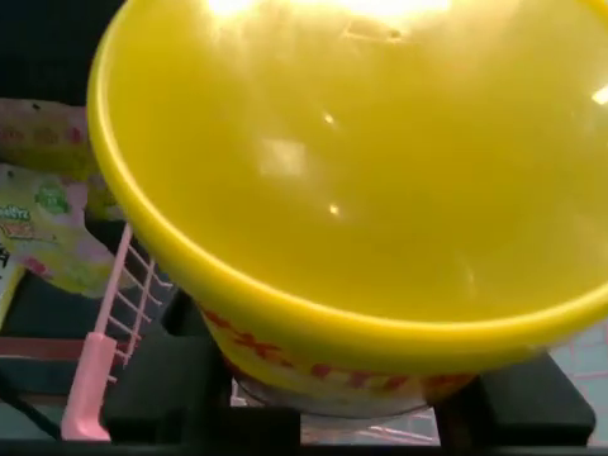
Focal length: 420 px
Q: Does the spot at (75, 272) lie farther from the camera than the spot at (44, 413)? (yes/no)
A: No.
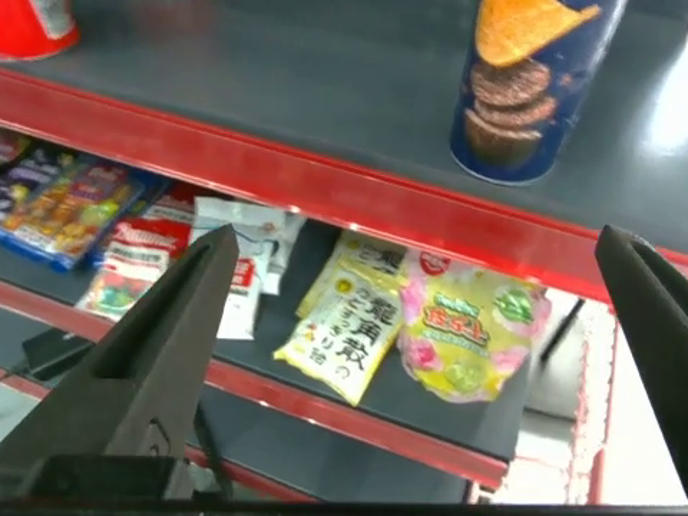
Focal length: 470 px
Q: Does the spot at (493, 248) lie farther from the camera than the dark blue chip can at (523, 79)? (yes/no)
A: Yes.
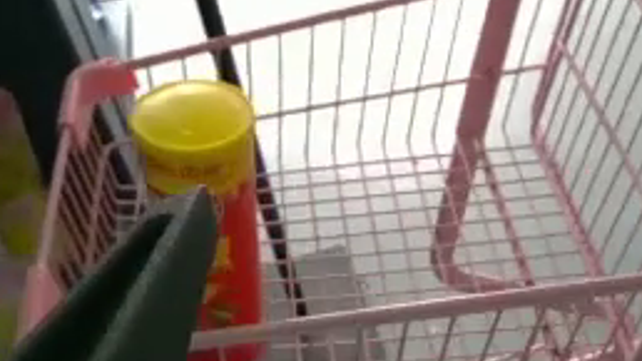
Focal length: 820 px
Q: Does the spot at (21, 23) lie farther from the camera than the red can at (237, 280)? (yes/no)
A: Yes.
